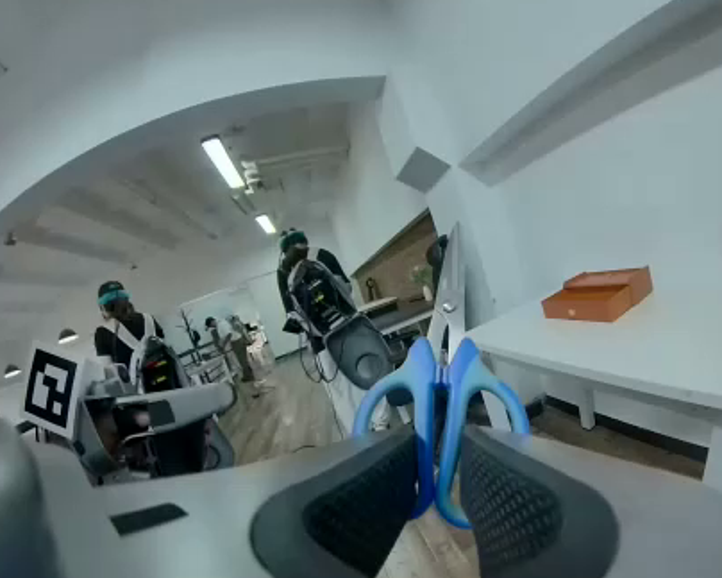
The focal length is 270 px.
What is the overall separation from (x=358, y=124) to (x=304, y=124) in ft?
2.518

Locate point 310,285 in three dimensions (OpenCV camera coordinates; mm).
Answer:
(-305, -21, 1652)

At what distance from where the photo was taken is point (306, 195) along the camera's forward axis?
518.6 centimetres

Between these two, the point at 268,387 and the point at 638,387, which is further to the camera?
the point at 268,387

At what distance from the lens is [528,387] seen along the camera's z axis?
1351 mm

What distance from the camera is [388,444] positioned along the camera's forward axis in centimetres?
9.5

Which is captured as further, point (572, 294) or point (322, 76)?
point (322, 76)

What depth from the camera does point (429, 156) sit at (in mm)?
1325

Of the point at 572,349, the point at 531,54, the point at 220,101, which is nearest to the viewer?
the point at 572,349

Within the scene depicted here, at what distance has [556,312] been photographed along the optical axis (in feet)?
2.194

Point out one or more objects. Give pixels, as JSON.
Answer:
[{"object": "flat orange box", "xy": [599, 294]}]

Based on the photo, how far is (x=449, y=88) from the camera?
3.766ft

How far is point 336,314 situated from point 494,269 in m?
0.954

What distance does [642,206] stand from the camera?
1.860 ft

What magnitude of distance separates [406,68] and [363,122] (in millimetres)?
1481

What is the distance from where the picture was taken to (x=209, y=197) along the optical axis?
481.8cm

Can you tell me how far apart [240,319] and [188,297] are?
1261 mm

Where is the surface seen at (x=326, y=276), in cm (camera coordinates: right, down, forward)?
(-21.1, -7.5, 166.1)
